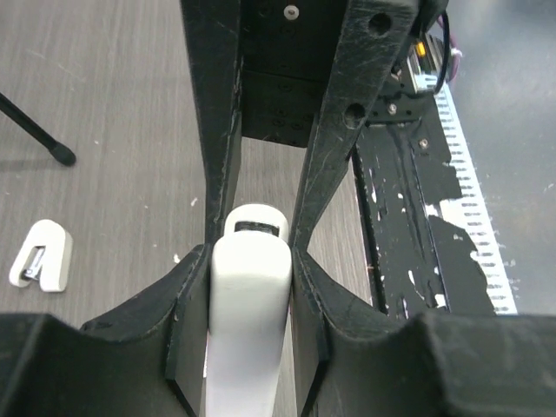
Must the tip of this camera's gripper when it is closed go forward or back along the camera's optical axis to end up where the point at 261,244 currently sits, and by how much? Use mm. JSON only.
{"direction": "back", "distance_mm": 25}

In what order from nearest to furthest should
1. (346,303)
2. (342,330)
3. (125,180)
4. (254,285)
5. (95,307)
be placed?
(342,330), (346,303), (254,285), (95,307), (125,180)

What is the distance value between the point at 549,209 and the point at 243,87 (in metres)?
0.40

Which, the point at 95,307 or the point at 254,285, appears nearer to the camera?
the point at 254,285

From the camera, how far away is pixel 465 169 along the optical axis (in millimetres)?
434

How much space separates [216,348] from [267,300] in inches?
1.10

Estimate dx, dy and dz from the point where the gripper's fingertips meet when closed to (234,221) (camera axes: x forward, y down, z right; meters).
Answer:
(0.009, -0.013, -0.006)

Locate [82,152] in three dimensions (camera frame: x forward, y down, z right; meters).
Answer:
(0.410, -0.063, -0.221)

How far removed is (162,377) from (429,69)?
520 mm

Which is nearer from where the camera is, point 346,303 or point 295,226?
point 346,303

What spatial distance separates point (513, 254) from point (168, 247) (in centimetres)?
35.4

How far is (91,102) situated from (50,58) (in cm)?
9.5

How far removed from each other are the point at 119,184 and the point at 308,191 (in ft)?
1.00

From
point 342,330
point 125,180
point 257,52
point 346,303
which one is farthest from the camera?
point 125,180

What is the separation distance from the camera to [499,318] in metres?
0.04

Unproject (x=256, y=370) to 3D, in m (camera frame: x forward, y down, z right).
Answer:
(0.135, 0.059, -0.008)

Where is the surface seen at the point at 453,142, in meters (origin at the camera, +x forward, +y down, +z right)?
(0.448, -0.077, 0.203)

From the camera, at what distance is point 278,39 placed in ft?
0.49

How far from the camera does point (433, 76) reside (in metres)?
0.49

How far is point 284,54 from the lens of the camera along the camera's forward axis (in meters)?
0.16

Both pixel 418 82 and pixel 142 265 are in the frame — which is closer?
pixel 142 265

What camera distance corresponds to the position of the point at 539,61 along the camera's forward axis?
506 millimetres

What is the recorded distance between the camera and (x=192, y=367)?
0.10 meters

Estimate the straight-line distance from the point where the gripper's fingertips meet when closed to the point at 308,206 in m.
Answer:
0.03

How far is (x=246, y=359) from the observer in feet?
0.43

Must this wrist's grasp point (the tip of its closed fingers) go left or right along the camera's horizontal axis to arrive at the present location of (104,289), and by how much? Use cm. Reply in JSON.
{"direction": "left", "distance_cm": 15.6}

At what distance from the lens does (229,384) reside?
13.8 centimetres
